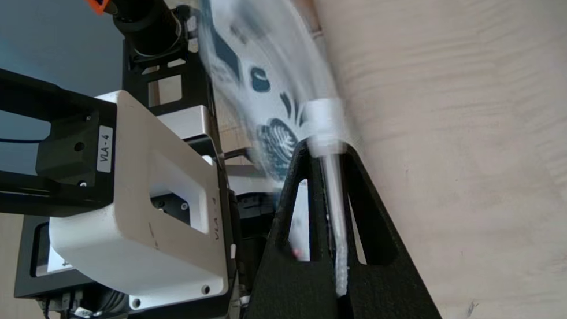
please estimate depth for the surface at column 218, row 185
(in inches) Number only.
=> 22.3
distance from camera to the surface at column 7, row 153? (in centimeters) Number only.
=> 124.9
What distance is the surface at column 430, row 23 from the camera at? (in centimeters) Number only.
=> 35.7
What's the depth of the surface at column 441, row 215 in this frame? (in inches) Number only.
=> 11.0
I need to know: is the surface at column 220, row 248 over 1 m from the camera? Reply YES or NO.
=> NO.
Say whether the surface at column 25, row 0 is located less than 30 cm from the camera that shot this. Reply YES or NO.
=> NO.
